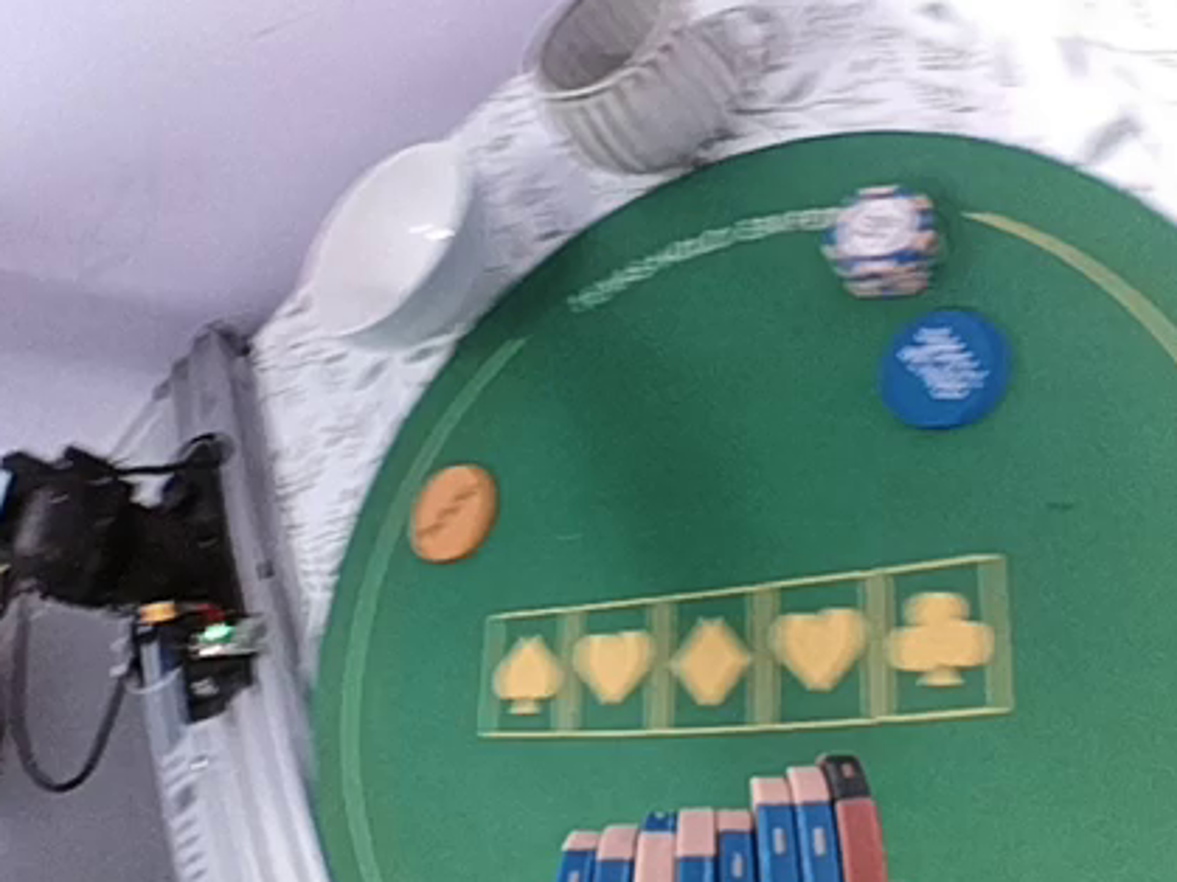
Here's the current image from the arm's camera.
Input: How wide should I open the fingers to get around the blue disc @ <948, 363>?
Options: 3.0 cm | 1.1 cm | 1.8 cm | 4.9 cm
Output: 4.9 cm
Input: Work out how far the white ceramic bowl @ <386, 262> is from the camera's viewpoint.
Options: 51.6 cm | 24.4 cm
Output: 51.6 cm
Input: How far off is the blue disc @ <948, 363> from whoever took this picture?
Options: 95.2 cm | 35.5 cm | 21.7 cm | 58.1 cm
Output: 35.5 cm
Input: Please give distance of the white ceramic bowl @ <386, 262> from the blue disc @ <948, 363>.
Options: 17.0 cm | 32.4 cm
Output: 32.4 cm
